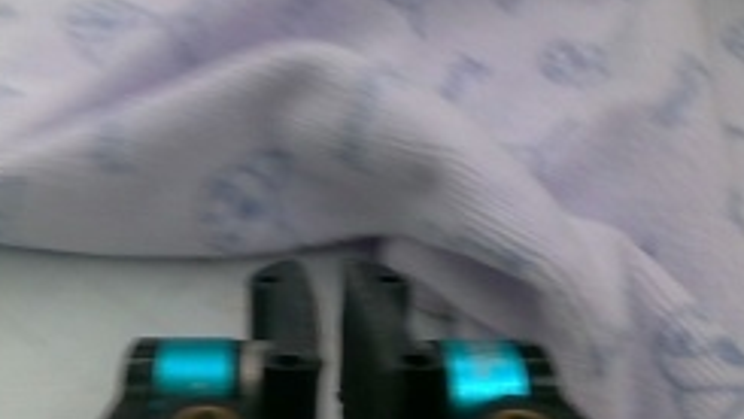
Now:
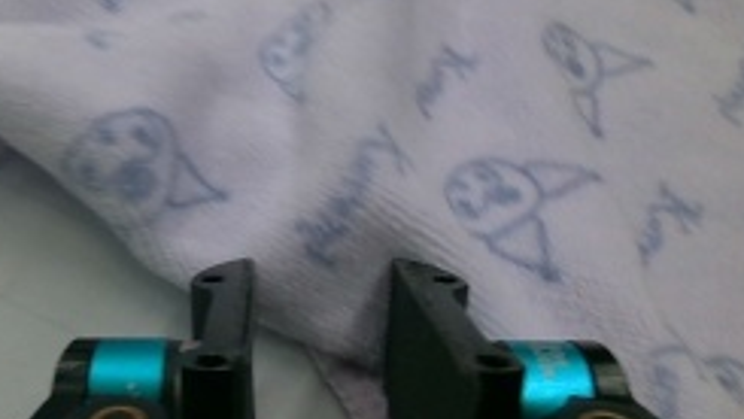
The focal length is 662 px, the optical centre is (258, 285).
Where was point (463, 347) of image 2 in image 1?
on the gripper
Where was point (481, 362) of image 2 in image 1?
on the gripper
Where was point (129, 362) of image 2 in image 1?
on the gripper
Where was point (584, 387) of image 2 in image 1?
on the gripper
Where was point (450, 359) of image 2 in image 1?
on the gripper
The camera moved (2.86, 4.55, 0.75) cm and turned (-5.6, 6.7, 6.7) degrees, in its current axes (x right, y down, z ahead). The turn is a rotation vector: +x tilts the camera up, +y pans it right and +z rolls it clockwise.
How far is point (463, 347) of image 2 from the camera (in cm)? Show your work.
Match in image 1: it moves with the camera, so can't triangulate
Estimated depth ≈ 7.6 cm
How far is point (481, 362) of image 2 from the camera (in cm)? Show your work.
Match in image 1: it moves with the camera, so can't triangulate
Estimated depth ≈ 7.4 cm
